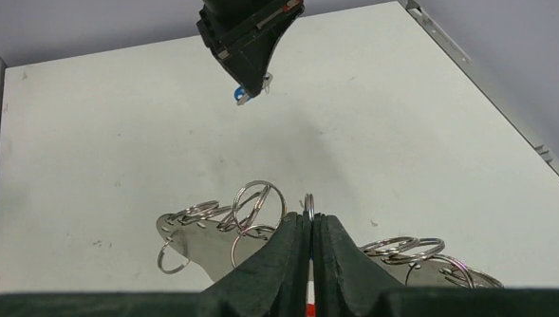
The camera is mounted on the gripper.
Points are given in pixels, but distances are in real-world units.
Distance from pixel (x=124, y=105) to pixel (x=133, y=169)? Reply in plain English. They're about 4.9 inches apart.
Between pixel (x=124, y=105) and pixel (x=353, y=4), which is nearer the lens? Reply in plain English. Pixel (x=124, y=105), it seems.
Distance, pixel (x=504, y=45) to pixel (x=496, y=105)? Reply in plain English. 3.9 inches
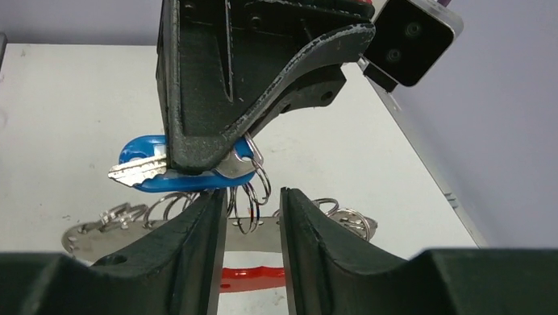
Distance from pixel (x=278, y=64) to pixel (x=45, y=78)? Reply in plain English. They're about 22.3 inches apart.
Between pixel (x=366, y=9) and pixel (x=472, y=30), which is nearer the lens? Reply in plain English. Pixel (x=366, y=9), it seems.
Distance, pixel (x=472, y=30) to pixel (x=98, y=292)? Reply in plain English. 27.2 inches
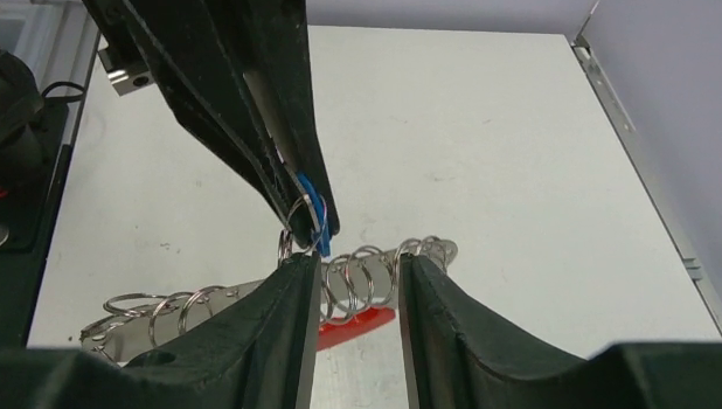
Distance from pixel (x=532, y=263) to pixel (x=269, y=397)? Reply in plain English. They're about 20.9 inches apart.
Between pixel (x=269, y=397) and pixel (x=89, y=139), which is nearer the lens? Reply in plain English. Pixel (x=269, y=397), it seems.
Distance, pixel (x=210, y=344) to pixel (x=393, y=164)? Reply in plain English. 21.6 inches
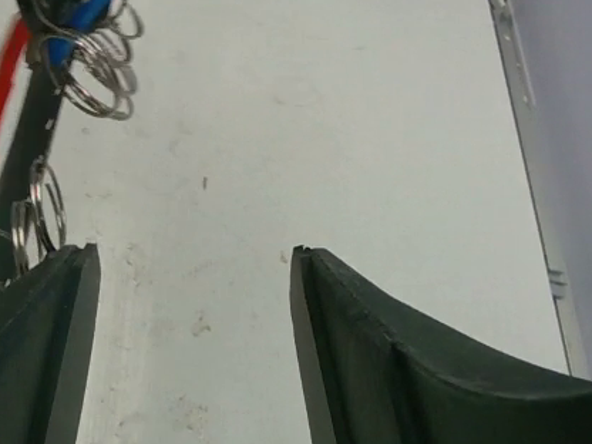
Distance from pixel (x=46, y=347) to pixel (x=198, y=335)? Reply in plain English. They're about 14.7 inches apart.
Between pixel (x=241, y=355) and pixel (x=591, y=271), which is nearer the lens? Reply in plain English. Pixel (x=241, y=355), it seems.
Distance, pixel (x=241, y=355) to pixel (x=439, y=433)? Reply in plain English. 16.7 inches
